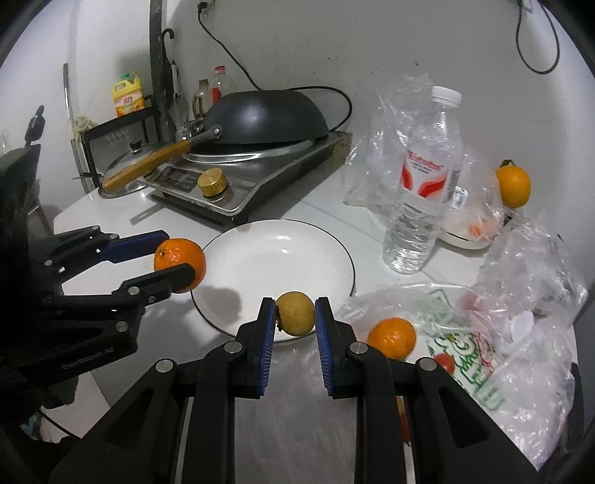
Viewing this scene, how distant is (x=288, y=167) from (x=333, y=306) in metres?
0.223

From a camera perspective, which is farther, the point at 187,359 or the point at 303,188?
the point at 303,188

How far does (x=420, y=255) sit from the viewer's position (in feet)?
0.826

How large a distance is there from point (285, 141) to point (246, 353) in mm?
394

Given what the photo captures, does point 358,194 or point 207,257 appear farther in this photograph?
point 358,194

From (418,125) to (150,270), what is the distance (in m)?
0.378

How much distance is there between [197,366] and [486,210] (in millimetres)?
392

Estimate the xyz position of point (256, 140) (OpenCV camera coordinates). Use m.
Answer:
(-0.068, -0.187, 0.382)

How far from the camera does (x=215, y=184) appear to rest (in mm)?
274

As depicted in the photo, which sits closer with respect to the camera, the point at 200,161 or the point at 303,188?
the point at 200,161

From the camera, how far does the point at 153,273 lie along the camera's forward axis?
12.3cm

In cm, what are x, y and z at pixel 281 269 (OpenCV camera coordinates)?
(-1.5, 3.1, 27.4)

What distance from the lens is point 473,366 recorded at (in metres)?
0.161

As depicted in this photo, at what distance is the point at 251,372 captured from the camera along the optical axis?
7.0 cm

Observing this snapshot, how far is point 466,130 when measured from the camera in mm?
373

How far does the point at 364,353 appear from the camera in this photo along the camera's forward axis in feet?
0.243

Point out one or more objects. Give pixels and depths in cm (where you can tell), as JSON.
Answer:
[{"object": "plastic bag", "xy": [483, 354]}, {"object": "small yellow-green fruit", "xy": [296, 314], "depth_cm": 12.0}]

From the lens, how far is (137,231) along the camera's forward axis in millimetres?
350
